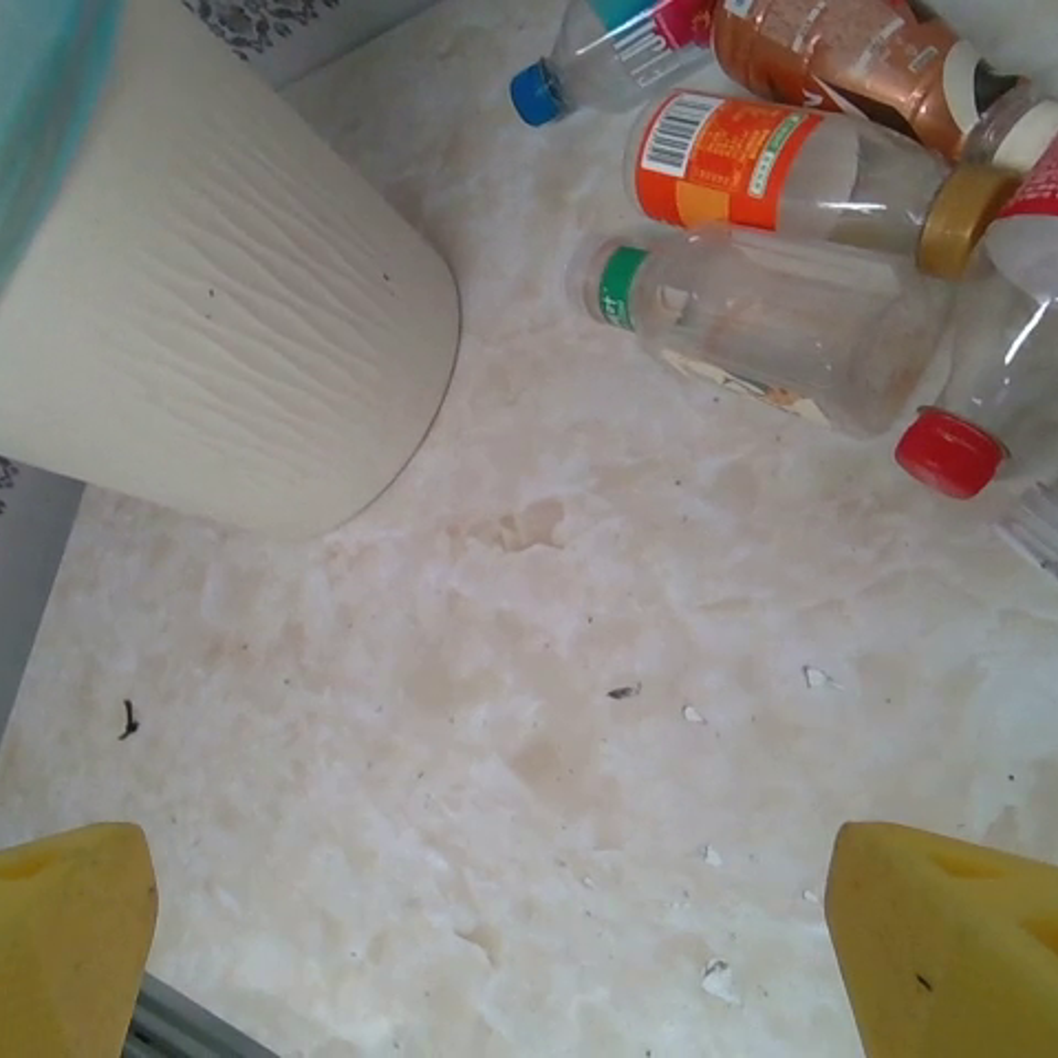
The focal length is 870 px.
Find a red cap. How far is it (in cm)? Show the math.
Pixel: (948, 452)
Edge pixels: (904, 432), (992, 476)
Span in pixels = sqrt((992 - 904)^2 + (476 - 432)^2) = 98 px
Real span ≈ 3.0 cm
Distance from the camera = focal length * real span / span in pixels = 870 * 3.0 / 98 = 26.6 cm
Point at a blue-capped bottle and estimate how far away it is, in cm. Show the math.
Pixel: (620, 49)
Edge pixels: (536, 62), (704, 62)
Span in pixels = 704 - 536 = 168 px
Real span ≈ 9.5 cm
Distance from the camera = focal length * real span / span in pixels = 870 * 9.5 / 168 = 49.2 cm
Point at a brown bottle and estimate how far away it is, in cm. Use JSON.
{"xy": [884, 60], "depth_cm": 33.2}
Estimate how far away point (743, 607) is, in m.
0.350
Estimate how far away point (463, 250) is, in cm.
53.8
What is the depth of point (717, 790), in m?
0.332
